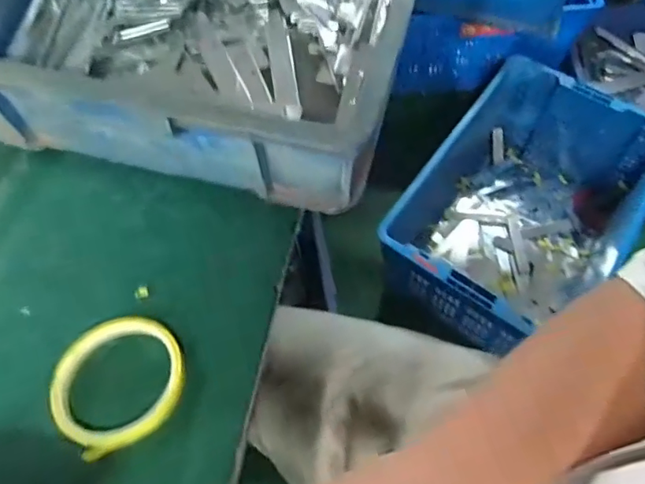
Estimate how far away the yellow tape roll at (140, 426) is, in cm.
38.4
